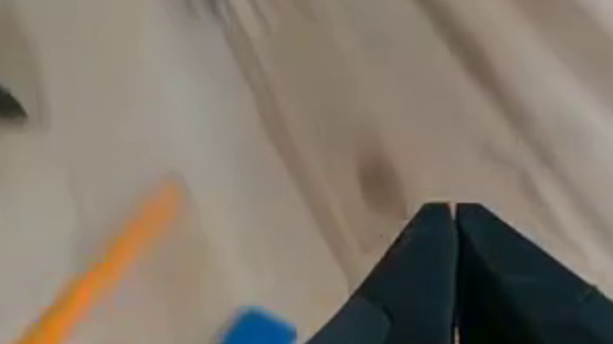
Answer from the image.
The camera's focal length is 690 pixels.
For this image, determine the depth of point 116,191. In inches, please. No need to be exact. 11
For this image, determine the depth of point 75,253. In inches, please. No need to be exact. 11
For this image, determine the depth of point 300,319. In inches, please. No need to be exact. 10
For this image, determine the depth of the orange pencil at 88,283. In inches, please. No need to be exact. 10
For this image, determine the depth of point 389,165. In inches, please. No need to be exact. 11
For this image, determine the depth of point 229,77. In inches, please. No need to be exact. 13
